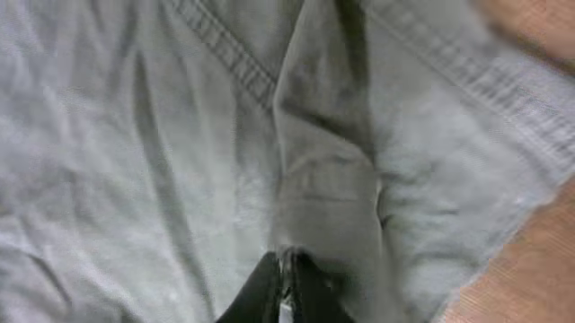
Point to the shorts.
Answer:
[323, 189]

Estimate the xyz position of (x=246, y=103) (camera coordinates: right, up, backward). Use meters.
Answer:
(-0.016, 0.023, -0.120)

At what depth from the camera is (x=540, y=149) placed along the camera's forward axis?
0.114 meters

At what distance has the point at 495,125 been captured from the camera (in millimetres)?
113

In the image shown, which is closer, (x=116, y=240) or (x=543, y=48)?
(x=543, y=48)

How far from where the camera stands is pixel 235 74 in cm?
11.8

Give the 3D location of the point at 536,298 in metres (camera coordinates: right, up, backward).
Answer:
(0.115, -0.063, -0.132)

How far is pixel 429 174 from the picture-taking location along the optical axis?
4.76 inches

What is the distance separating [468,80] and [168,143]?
12.5 cm

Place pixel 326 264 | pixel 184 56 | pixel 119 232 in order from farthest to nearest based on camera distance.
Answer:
pixel 119 232
pixel 184 56
pixel 326 264

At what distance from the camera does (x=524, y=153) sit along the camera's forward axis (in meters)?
0.116

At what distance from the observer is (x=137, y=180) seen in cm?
13.6

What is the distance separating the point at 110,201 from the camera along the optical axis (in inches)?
5.50

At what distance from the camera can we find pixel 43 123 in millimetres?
134

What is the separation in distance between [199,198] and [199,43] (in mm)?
68

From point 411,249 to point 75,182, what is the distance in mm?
161

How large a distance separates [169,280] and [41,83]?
0.109 m

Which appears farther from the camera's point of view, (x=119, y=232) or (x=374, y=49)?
(x=119, y=232)
